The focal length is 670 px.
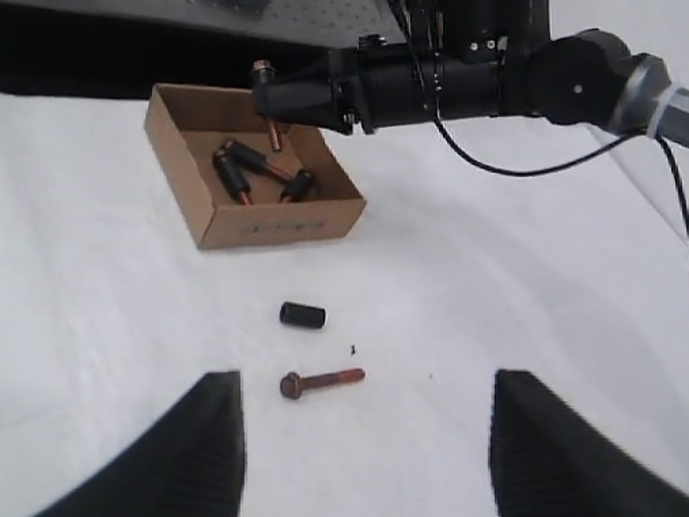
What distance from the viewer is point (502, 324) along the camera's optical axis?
64.0 cm

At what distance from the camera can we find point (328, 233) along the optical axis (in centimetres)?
60.4

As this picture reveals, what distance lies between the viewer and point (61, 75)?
0.62 metres

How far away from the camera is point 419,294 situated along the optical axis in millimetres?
617

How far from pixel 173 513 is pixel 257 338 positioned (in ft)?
1.42

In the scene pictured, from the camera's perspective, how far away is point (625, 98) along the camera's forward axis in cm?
43.7

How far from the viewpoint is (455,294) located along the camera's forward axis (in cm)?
63.9

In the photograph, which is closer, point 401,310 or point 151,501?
point 151,501

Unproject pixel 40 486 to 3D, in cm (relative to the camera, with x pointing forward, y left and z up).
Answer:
(38.7, 17.0, -12.7)

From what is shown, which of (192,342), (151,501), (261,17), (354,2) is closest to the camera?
(151,501)

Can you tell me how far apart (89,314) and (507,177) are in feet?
1.75

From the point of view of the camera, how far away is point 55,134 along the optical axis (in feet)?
1.82

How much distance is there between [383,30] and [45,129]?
1.370 ft

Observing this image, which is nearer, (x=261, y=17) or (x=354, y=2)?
(x=261, y=17)

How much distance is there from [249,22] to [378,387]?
15.55 inches

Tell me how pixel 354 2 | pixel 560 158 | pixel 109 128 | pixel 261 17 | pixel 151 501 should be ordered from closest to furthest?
pixel 151 501, pixel 109 128, pixel 261 17, pixel 354 2, pixel 560 158

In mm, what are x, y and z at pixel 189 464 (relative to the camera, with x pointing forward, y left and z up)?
(89, 20, -27)

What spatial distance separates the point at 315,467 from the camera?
18.28 inches

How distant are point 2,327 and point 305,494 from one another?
0.727ft

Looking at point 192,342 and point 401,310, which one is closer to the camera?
point 192,342

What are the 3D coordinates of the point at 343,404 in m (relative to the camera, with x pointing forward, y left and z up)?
(0.506, 0.001, -0.109)

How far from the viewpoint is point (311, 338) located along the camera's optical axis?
1.750ft

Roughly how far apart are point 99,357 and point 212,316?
8.7 centimetres
